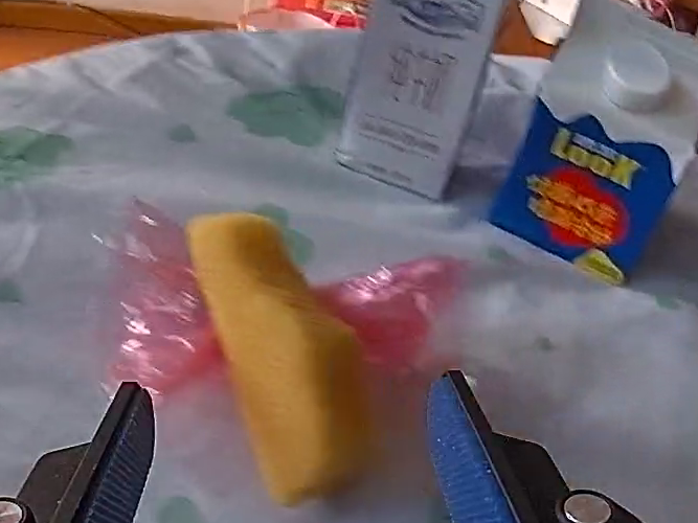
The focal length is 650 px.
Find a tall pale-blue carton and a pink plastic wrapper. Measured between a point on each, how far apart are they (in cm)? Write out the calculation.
Tall pale-blue carton: at (428, 57), depth ≈ 26.4 cm
Pink plastic wrapper: at (397, 308), depth ≈ 20.4 cm
Offset in the image plane ≈ 10.2 cm
Depth offset = 26.4 − 20.4 = 6.0 cm
Straight-line distance = √(offset in the image plane² + depth offset²) = √(10.2² + 6.0²) = 11.8 cm
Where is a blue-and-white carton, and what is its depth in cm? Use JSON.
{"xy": [601, 172], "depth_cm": 25.5}
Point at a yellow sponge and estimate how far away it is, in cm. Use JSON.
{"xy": [282, 360], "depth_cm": 16.6}
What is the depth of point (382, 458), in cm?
19.2
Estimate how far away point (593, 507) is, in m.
0.073
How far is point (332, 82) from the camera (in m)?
0.362
